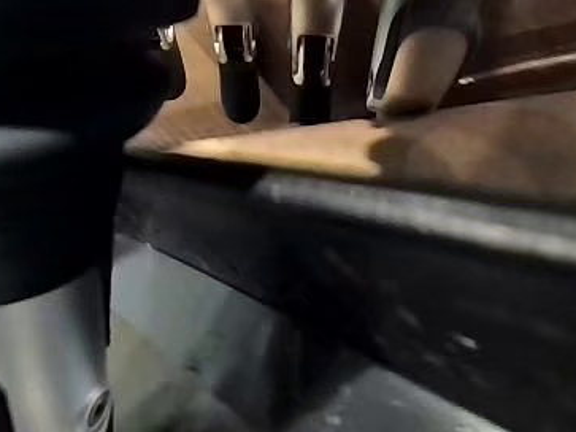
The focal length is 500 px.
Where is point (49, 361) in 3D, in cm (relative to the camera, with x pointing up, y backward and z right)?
(-1.9, -7.0, -3.2)

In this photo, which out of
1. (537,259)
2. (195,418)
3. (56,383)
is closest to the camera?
(537,259)

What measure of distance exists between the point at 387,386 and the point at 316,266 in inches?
0.96

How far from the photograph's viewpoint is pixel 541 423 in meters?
0.07

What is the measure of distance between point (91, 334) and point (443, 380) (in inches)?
2.04

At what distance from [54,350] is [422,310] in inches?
1.96

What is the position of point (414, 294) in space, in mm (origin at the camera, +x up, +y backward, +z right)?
(-10, -68, 17)

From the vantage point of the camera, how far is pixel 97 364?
0.08 m

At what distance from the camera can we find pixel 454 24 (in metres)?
0.11

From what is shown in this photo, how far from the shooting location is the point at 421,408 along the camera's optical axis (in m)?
0.08

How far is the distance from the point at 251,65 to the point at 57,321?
0.345ft

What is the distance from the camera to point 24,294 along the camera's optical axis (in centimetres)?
6.2

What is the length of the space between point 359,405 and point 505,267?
4.3 cm

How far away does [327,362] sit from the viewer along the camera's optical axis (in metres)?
0.10

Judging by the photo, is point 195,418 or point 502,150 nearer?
point 502,150

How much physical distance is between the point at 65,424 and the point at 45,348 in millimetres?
16

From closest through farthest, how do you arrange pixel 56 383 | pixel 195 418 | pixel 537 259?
pixel 537 259
pixel 56 383
pixel 195 418

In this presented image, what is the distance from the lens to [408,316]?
0.238ft

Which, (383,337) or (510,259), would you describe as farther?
(383,337)

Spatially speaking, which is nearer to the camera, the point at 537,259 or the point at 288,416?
the point at 537,259

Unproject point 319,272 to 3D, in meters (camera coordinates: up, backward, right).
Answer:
(-0.009, -0.082, 0.005)

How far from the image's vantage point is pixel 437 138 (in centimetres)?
7.8

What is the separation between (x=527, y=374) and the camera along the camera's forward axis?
63 millimetres
